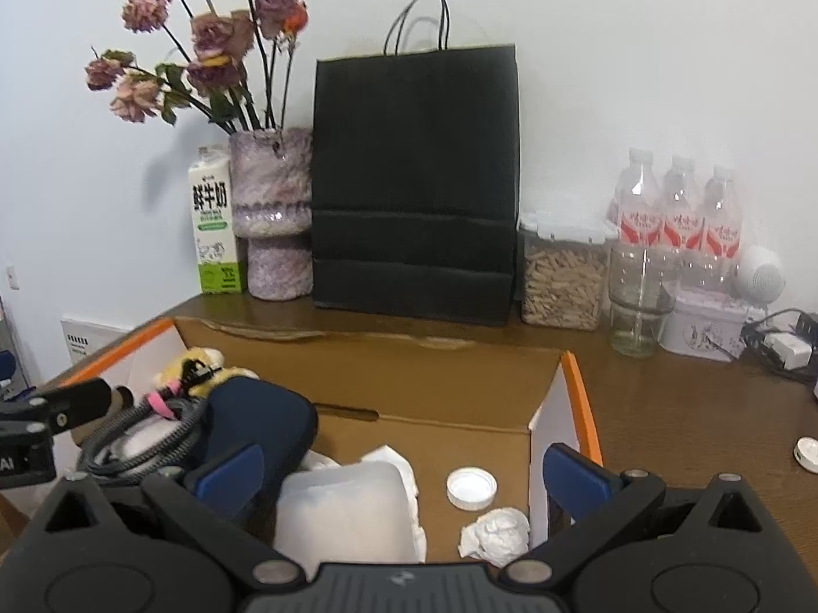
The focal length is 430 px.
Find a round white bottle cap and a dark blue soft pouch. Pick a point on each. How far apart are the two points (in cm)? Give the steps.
Round white bottle cap: at (472, 489), depth: about 25.0 cm
Dark blue soft pouch: at (259, 418), depth: about 23.0 cm
Difference across the image: about 13.1 cm
Depth difference = 25.0 - 23.0 = 2.0 cm
Straight-line distance = sqrt(difference across the image^2 + depth difference^2) = sqrt(13.1^2 + 2.0^2) = 13.3 cm
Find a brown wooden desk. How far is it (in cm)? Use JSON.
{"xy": [694, 406], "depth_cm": 33.4}
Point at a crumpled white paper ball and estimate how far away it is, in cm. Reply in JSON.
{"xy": [494, 537], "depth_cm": 20.8}
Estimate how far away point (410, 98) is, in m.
0.440
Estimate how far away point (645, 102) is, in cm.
43.8
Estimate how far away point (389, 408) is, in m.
0.330
